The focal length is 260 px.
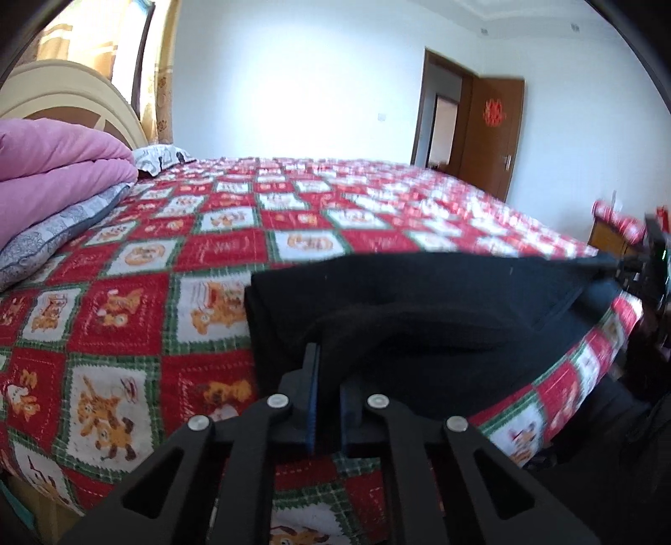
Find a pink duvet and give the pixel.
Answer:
(55,159)

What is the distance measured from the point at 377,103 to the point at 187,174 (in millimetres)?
2227

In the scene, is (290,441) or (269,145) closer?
(290,441)

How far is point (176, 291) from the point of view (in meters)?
0.195

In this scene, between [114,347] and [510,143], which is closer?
[114,347]

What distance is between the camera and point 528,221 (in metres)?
0.728

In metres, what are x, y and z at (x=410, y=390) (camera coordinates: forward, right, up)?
(0.132, 0.047, -0.059)

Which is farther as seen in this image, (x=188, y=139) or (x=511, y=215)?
(x=188, y=139)

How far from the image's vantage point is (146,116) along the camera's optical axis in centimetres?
105.5

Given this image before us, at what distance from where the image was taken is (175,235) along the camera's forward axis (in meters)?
0.280

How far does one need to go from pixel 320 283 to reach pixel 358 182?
0.684 m

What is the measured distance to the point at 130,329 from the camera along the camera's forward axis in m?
0.154

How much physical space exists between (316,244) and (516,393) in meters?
0.259

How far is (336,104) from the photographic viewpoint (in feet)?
6.569

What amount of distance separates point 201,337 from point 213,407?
0.182ft

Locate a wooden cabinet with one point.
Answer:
(608,235)

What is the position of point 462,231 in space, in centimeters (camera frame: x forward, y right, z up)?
(46.1, 27.2, 11.1)

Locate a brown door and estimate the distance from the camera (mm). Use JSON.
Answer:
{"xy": [495, 134], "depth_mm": 2069}

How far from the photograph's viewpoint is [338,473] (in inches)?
4.52

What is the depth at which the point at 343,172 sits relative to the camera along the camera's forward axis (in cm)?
89.6
